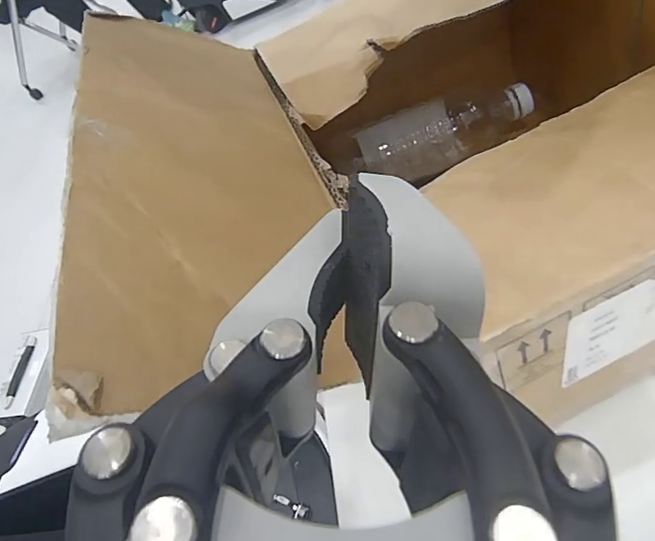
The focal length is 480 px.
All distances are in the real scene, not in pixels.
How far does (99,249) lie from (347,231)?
95 mm

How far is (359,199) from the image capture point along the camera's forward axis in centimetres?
11.6

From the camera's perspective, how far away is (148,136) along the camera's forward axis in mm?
211

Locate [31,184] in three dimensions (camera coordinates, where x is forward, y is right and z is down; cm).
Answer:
(199.4, -124.9, -35.4)

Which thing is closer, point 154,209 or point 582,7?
point 154,209

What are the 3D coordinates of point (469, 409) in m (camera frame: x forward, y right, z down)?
(0.074, 0.021, 0.022)

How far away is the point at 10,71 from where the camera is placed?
112.17 inches

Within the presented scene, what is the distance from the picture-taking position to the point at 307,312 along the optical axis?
0.097 metres

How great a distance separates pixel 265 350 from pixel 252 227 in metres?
0.122

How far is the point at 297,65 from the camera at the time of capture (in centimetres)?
31.6

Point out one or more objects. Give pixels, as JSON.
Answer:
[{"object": "clear plastic bottle", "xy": [447, 129]}]

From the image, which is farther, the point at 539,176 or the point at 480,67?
the point at 480,67

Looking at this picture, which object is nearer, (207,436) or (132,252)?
(207,436)

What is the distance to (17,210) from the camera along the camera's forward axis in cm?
192.8

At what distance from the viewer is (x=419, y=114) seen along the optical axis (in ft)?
1.284

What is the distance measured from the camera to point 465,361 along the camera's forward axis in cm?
8.1

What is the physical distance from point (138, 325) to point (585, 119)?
234 millimetres

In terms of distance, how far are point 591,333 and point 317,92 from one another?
0.216 m
